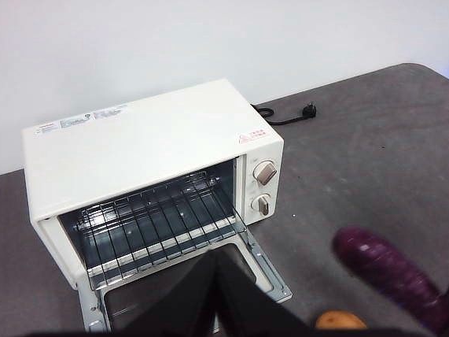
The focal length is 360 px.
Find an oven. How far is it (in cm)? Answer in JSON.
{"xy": [145, 184], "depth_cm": 47.0}
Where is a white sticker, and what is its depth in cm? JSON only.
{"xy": [257, 134], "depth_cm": 53.3}
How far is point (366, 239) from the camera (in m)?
0.370
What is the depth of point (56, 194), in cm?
46.3
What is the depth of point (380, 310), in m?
0.554
